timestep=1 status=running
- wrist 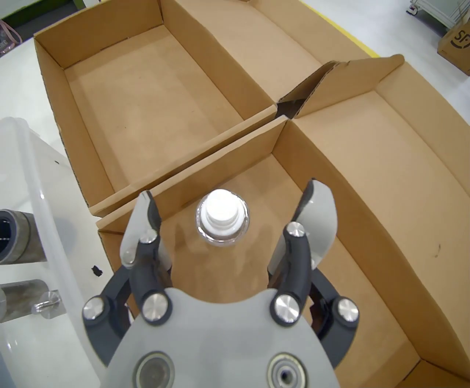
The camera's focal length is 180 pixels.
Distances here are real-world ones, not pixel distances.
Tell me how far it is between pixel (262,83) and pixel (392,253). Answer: approximately 8.4 inches
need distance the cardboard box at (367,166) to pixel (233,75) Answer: approximately 7.3 inches
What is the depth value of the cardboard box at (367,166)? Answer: approximately 6.9 inches
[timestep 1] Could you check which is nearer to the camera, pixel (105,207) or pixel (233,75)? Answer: pixel (105,207)
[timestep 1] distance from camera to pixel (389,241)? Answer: approximately 5.7 inches
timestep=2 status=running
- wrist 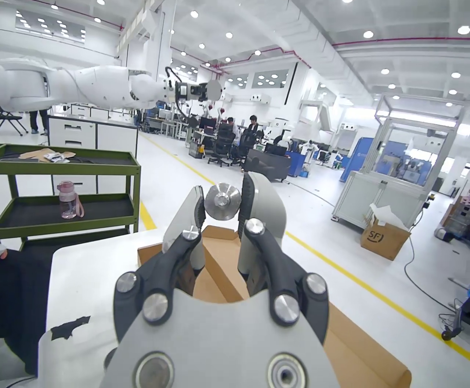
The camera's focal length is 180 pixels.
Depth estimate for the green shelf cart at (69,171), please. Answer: approximately 30.3 inches
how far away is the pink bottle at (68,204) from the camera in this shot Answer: approximately 36.9 inches
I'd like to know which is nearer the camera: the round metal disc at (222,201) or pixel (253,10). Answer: the round metal disc at (222,201)
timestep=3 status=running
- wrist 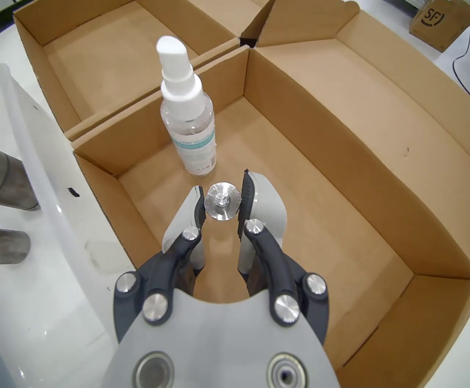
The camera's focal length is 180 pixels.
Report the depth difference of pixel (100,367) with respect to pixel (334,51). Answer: approximately -3.5 inches
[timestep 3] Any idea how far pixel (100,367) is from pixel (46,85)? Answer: approximately 12.3 inches
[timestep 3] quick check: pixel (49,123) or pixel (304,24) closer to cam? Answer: pixel (49,123)
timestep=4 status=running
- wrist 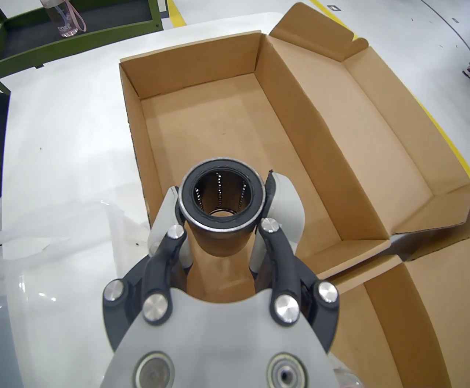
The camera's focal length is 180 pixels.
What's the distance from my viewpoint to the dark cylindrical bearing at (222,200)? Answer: approximately 5.6 inches
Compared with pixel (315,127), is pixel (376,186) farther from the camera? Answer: no
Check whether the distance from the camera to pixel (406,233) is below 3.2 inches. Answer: no
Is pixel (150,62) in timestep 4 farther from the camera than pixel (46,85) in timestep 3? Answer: yes
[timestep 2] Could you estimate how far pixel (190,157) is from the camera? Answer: approximately 176.0 inches
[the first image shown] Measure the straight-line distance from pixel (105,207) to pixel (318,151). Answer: approximately 8.0 inches
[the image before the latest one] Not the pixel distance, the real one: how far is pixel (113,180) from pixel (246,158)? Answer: approximately 6.1 inches
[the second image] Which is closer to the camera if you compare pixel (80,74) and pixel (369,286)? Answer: pixel (80,74)
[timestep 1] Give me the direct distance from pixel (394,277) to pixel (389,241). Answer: approximately 1.9 inches
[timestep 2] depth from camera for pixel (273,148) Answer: approximately 146.5 inches
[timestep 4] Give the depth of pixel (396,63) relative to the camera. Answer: approximately 48.9 inches
